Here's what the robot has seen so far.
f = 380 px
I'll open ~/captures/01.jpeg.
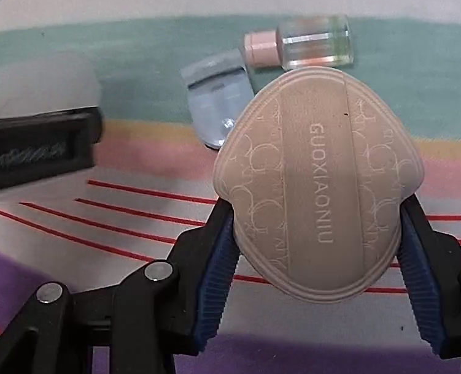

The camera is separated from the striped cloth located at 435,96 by 184 millimeters.
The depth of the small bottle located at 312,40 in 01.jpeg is 201 millimeters.
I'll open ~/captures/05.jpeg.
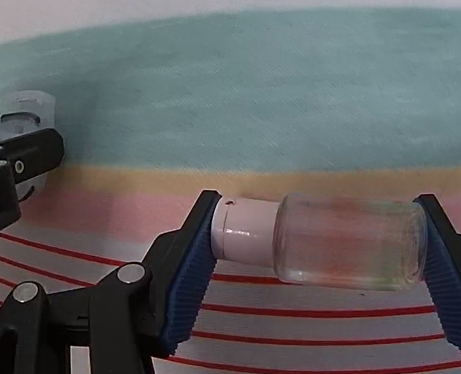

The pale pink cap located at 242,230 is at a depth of 108 millimeters.
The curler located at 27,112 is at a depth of 168 millimeters.
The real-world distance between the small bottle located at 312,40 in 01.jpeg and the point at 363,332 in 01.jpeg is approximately 160 millimeters.
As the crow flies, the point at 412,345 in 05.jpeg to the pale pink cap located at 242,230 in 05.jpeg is 78 millimeters.
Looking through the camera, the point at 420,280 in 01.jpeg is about 80 millimeters away.
